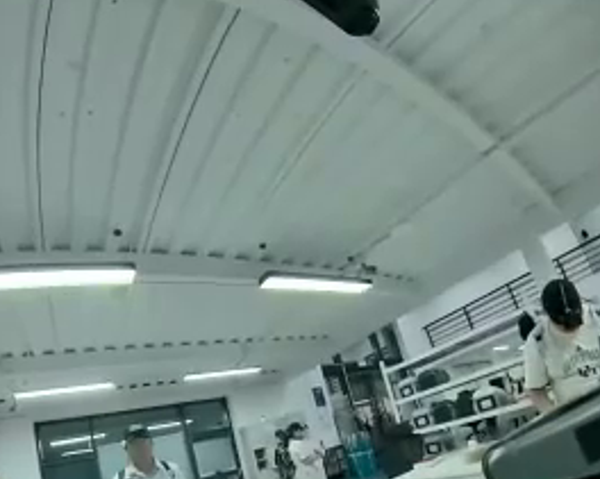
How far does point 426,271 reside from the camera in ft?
13.757

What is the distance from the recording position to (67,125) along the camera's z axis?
1.620m

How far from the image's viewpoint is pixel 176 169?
209.0 centimetres

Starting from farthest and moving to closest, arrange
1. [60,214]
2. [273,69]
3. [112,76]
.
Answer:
[60,214] → [273,69] → [112,76]

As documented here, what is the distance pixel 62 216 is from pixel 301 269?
6.788ft

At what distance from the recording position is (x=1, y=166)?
5.243 ft

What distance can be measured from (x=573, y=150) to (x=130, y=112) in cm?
328.8

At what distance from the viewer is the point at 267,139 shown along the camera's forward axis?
83.47 inches

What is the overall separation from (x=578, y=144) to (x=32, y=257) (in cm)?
429.0

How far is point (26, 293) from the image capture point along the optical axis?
7.938 feet

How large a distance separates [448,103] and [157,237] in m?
2.058

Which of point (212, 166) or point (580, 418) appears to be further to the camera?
point (212, 166)

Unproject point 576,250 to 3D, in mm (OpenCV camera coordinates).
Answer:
(6445, -221, 7130)

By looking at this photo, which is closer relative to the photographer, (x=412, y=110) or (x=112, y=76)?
(x=112, y=76)

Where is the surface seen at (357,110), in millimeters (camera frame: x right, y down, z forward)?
(330, -769, 2108)

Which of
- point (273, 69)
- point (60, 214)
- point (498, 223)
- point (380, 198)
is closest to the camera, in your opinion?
point (273, 69)

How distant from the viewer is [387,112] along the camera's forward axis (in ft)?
7.094

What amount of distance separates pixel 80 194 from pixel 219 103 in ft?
3.202

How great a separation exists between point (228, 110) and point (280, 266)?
1.651 meters

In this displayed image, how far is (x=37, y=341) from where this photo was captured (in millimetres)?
3013

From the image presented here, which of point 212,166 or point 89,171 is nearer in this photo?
point 89,171

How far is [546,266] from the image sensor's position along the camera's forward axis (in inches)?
123.25

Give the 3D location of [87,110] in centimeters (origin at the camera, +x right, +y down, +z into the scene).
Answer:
(-100.1, -69.4, 160.7)
